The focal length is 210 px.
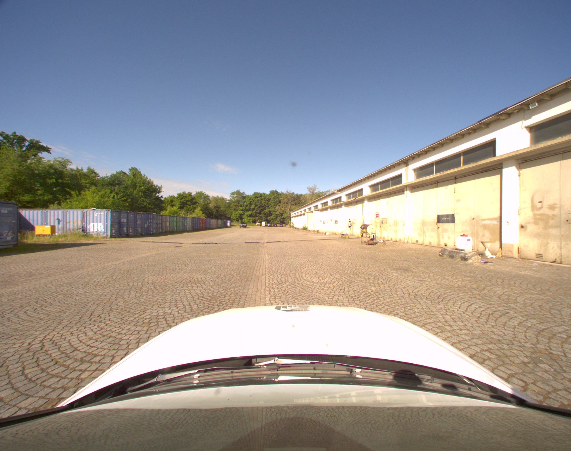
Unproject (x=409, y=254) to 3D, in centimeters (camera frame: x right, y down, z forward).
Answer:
(542, 134, 963)

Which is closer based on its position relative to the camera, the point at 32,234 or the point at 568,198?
the point at 568,198

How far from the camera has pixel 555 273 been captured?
583 cm

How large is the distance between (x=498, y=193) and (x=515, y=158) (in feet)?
4.63

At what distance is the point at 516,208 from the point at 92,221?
2815 cm

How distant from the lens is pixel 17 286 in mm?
5413

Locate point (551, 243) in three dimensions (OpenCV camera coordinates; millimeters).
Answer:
(8719, 646, 7115)

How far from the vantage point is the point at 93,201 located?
2559 cm

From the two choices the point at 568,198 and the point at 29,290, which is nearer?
the point at 29,290

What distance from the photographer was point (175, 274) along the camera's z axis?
6353 millimetres

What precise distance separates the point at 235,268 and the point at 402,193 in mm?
12934

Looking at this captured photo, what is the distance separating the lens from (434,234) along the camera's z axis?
12104mm

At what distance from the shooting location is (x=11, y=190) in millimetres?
34156

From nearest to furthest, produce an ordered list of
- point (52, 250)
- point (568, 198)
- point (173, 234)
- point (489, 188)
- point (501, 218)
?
point (568, 198) → point (501, 218) → point (489, 188) → point (52, 250) → point (173, 234)

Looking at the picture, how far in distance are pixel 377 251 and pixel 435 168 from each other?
8.12m

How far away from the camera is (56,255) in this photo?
980cm

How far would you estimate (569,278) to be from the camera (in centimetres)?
536

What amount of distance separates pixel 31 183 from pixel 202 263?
45036mm

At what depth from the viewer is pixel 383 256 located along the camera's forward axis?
9.15 m

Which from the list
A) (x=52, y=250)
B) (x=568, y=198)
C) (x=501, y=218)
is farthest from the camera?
(x=52, y=250)

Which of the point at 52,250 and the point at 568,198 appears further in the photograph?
the point at 52,250

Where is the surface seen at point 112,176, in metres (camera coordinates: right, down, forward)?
(-39.45, -10.61, 47.68)

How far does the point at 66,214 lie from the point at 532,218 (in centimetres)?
3028
